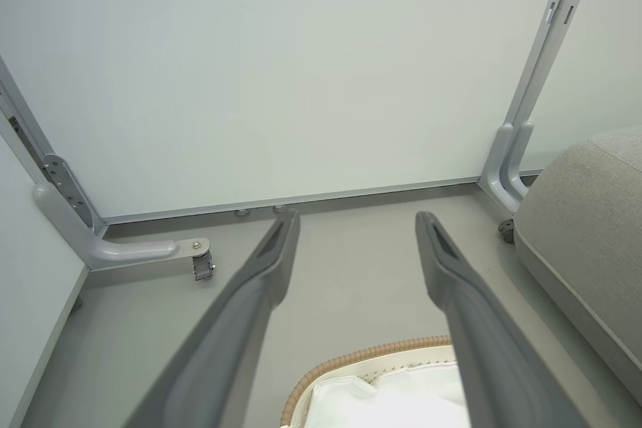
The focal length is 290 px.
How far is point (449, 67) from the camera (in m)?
0.60
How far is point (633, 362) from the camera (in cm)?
40.1
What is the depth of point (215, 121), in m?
0.54
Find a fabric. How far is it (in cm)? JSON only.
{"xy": [622, 217], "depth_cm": 40.5}
